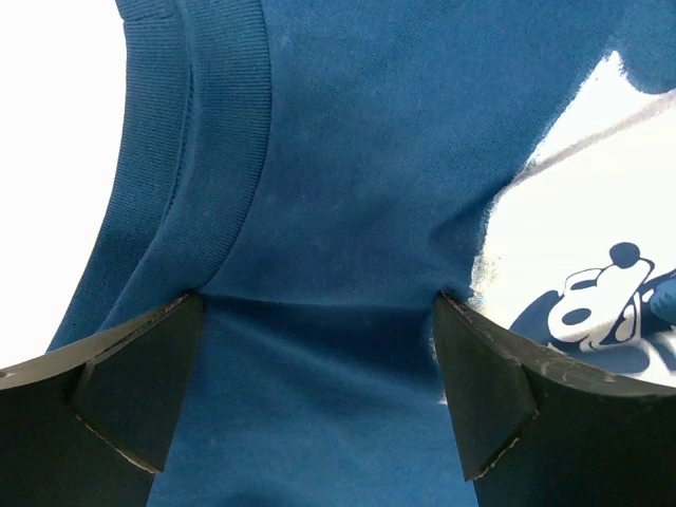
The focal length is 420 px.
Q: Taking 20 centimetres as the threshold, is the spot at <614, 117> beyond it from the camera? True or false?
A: false
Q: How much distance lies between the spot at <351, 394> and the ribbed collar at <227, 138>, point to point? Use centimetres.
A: Somewhere around 11.0 centimetres.
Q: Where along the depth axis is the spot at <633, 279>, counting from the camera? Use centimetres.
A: Somewhere near 15.8 centimetres.
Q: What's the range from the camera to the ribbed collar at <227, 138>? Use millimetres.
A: I'd estimate 124 millimetres.
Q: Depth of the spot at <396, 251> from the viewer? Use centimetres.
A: About 14.3 centimetres.
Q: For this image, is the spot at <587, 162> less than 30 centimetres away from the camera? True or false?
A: true
